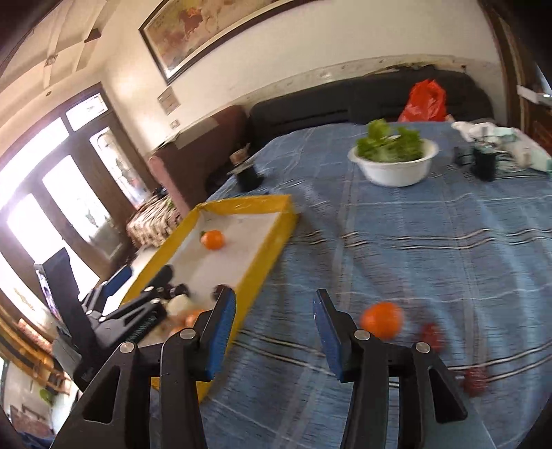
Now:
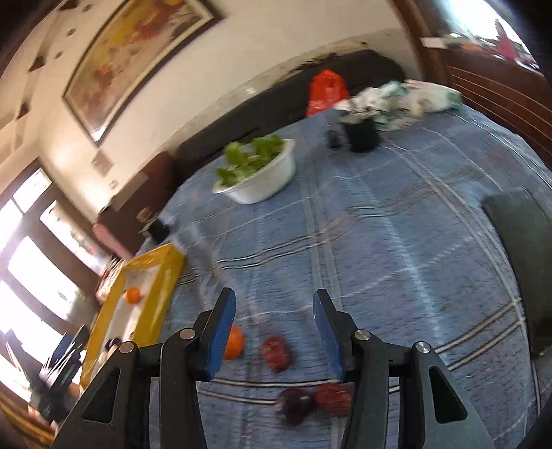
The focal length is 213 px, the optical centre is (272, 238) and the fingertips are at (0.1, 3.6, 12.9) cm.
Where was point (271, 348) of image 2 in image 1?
[427, 331]
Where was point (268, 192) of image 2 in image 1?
[405, 182]
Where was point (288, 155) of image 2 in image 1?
[433, 156]
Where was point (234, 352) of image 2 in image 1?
[387, 330]
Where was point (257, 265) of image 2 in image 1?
[403, 248]
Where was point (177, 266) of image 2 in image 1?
[291, 223]
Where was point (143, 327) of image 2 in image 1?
[249, 283]
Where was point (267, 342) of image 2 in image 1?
[424, 325]
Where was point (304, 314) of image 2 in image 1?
[452, 306]
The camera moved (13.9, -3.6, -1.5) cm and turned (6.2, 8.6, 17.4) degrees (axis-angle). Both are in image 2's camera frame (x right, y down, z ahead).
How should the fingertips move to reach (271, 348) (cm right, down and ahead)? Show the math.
Match in image 1: (427, 331)
Lens distortion: too large to triangulate
Depth by eye ≈ 15.8 cm
Right of the camera ≈ -0.1 cm
Down from the camera ≈ 9.0 cm
From the fingertips = (right, down, depth) - fingertips = (-0.1, 9.0, 15.8) - (0.1, 3.6, 12.9) = (-0.2, 5.4, 2.9) cm
Between the fingers? no
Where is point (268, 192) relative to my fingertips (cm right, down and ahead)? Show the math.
Match in image 1: (405, 182)
Lens distortion: too large to triangulate
Depth by eye ≈ 31.9 cm
Right of the camera = (x - centre x) * depth / focal length = (268 - 272) * 31.9 / 213 = -0.6 cm
Down from the camera = (y - centre y) * depth / focal length = (192 - 238) * 31.9 / 213 = -6.9 cm
From the fingertips = (right, down, depth) - fingertips = (-0.6, -6.9, 31.9) - (0.1, 3.6, 12.9) = (-0.7, -10.5, 19.0) cm
Between the fingers? no
